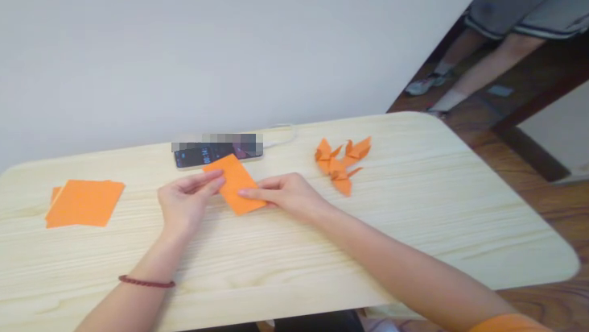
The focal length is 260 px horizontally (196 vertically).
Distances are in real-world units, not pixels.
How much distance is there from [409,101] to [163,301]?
6.462ft

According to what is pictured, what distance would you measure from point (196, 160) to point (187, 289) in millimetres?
268

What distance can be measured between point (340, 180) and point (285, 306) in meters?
0.250

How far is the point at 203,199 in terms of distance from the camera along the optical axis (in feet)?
0.985

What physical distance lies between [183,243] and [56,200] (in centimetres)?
25.8

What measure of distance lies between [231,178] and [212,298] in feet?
0.667

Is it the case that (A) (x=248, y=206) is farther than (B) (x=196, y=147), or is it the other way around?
(B) (x=196, y=147)

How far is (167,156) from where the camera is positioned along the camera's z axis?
16.49 inches

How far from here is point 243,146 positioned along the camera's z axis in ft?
1.440

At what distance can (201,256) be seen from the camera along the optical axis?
0.295 metres

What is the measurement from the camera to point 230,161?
34.0 centimetres

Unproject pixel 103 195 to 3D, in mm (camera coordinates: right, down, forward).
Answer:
(-293, 52, 341)

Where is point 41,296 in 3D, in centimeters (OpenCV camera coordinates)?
(-31.1, 21.0, 21.5)

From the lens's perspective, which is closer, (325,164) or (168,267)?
(168,267)

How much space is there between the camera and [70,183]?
0.348 m

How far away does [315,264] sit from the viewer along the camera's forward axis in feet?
1.010

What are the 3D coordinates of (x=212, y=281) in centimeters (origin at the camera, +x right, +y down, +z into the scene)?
(-9.3, 18.3, 27.0)

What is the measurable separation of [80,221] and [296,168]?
0.358 metres

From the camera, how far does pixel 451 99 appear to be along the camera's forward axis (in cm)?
160.0

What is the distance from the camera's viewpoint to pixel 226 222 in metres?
0.341
